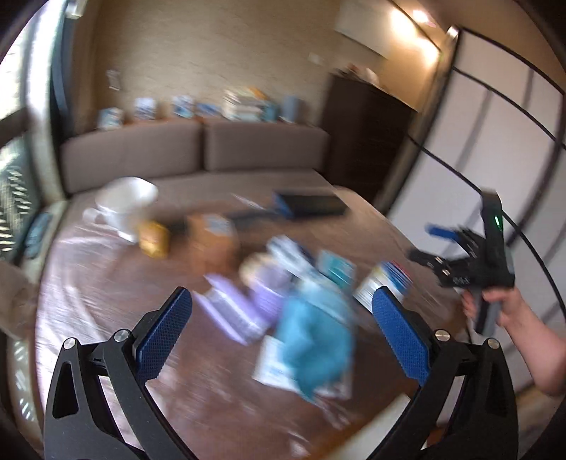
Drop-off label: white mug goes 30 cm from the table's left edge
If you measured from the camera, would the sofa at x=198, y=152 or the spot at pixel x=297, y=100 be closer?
The sofa at x=198, y=152

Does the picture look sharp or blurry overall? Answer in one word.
Blurry

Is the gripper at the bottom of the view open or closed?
The gripper is open, with its two blue-padded fingers spread well apart.

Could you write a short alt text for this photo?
A gripper with blue-padded fingers is held over a brown table scattered with assorted objects, while a hand holds another device at the right.

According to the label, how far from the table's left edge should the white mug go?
30 cm

